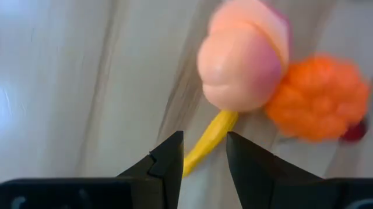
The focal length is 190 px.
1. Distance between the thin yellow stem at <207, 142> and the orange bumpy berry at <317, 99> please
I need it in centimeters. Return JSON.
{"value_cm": 7.2}
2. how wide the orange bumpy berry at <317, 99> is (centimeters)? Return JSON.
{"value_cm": 4.6}
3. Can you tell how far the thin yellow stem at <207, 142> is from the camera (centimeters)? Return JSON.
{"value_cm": 13.5}
